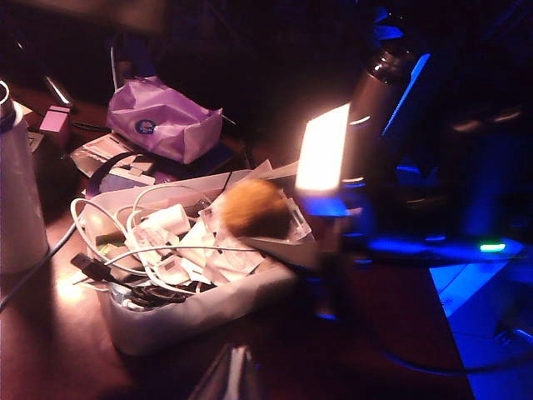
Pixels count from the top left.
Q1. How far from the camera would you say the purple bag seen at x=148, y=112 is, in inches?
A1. about 20.9 in

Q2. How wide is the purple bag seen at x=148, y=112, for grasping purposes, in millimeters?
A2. about 95 mm

